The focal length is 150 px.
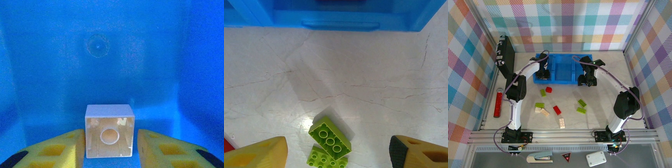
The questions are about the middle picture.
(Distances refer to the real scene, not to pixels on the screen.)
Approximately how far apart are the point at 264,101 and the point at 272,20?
135mm

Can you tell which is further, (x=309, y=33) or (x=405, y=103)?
(x=405, y=103)

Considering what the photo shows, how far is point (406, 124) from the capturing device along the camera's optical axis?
23.3cm

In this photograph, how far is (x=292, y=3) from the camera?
189 mm

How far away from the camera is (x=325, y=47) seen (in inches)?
8.11

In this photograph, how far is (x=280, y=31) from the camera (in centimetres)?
20.3

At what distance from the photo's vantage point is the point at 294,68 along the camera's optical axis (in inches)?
8.52

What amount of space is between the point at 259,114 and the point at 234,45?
10.9 cm

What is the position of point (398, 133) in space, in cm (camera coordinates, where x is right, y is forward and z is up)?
(9.8, 23.8, -7.9)

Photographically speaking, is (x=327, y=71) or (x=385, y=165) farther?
(x=385, y=165)

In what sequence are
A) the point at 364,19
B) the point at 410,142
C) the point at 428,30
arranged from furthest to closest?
the point at 428,30 > the point at 364,19 > the point at 410,142

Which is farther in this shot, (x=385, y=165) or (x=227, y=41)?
(x=385, y=165)

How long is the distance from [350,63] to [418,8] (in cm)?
10.2

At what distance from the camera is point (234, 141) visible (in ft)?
0.847

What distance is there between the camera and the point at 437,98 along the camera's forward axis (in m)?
0.218

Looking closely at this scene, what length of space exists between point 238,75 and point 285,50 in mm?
83

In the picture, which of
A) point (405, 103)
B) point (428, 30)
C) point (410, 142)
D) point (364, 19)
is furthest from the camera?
point (405, 103)

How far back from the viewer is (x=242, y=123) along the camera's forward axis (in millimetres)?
247

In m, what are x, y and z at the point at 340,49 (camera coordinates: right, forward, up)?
(0.007, 0.206, 0.047)

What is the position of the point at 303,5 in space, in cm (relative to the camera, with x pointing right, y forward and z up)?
(-4.1, 19.0, 9.7)

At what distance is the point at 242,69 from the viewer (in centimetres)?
22.1

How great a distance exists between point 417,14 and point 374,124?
162mm

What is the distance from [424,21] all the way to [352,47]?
0.299 feet
